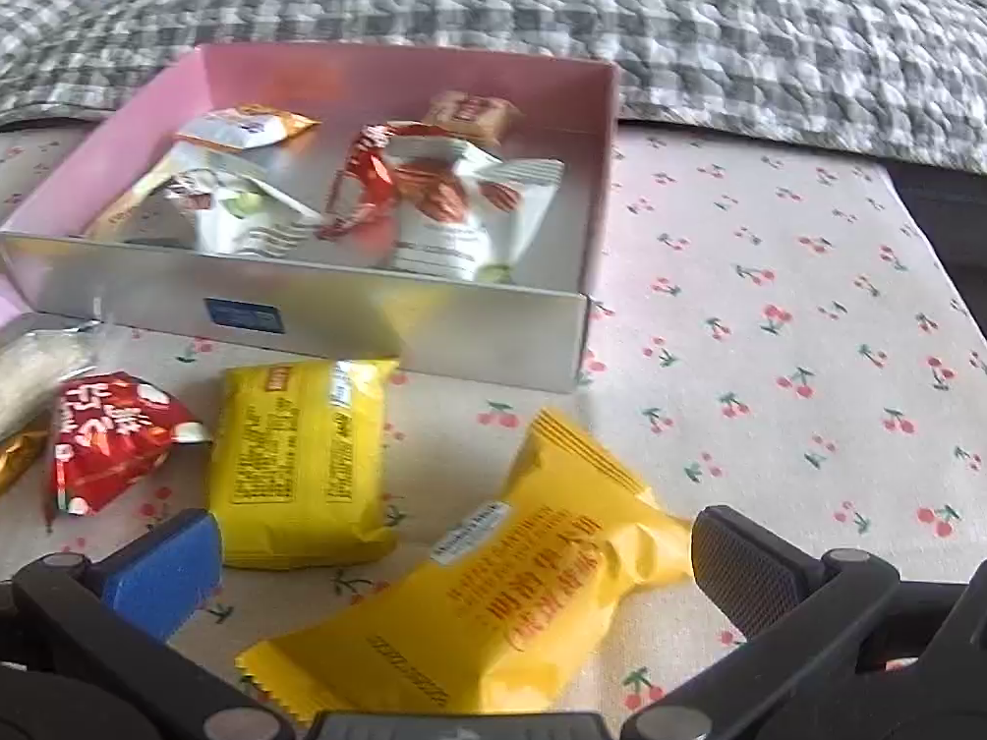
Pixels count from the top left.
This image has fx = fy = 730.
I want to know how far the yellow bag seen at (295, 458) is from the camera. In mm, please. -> about 212 mm
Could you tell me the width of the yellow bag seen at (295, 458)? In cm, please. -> about 5.2 cm
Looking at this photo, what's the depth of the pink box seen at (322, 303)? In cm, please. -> about 25.5 cm
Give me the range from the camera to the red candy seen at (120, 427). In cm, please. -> about 21.4 cm
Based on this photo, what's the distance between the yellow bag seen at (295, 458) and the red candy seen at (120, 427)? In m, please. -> about 0.059 m
